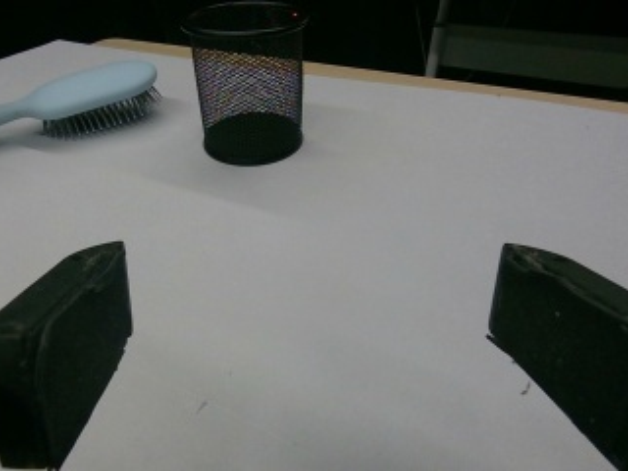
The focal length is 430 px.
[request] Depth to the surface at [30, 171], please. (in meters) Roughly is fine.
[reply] 0.32 meters
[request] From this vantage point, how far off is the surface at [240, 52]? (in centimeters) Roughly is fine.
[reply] 27 centimeters
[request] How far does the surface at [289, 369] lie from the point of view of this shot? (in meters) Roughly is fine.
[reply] 0.19 meters
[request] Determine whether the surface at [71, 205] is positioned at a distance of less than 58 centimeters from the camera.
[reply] yes
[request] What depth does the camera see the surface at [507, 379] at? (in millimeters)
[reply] 195 millimeters
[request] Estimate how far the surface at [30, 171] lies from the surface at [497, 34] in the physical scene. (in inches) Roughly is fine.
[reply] 64 inches
